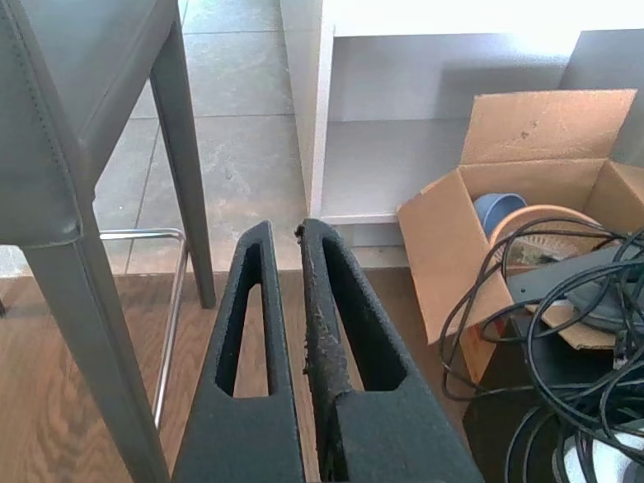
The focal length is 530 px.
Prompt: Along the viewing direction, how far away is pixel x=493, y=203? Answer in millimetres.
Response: approximately 857 millimetres

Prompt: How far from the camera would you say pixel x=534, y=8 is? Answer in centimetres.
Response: approximately 73.9 centimetres

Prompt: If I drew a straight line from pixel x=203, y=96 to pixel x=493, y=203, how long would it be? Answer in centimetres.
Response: approximately 86.9 centimetres

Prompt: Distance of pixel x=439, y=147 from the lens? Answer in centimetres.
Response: approximately 108.3 centimetres

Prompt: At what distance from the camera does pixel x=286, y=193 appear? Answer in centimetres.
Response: approximately 115.1 centimetres

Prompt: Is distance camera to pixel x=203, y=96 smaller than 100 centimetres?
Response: no

